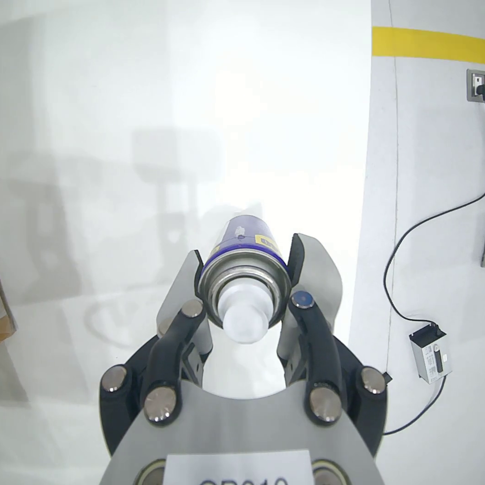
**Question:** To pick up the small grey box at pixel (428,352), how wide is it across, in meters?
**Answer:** Maybe 0.152 m.

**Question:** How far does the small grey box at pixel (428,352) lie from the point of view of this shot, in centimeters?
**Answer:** The camera is 90.5 cm from the small grey box at pixel (428,352).

